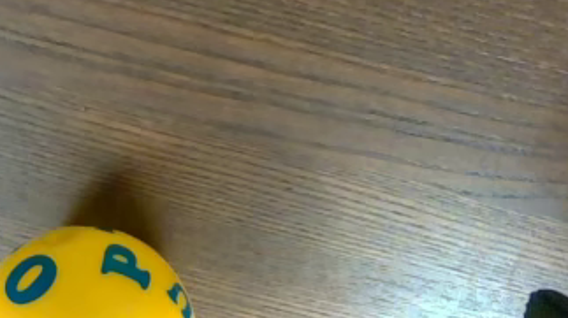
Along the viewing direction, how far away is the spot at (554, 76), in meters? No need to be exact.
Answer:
0.18 m
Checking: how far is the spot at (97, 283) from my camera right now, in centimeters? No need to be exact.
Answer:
15 cm
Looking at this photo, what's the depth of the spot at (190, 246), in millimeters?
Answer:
195 mm
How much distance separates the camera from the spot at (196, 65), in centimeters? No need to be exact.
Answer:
17 cm
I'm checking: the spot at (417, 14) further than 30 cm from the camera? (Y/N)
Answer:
N
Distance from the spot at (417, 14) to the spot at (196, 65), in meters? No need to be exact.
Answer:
0.07 m
